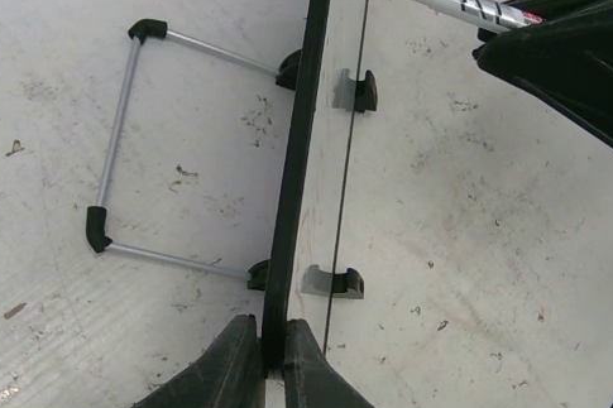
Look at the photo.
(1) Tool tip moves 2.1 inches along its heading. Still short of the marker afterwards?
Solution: yep
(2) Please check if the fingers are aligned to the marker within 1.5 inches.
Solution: nope
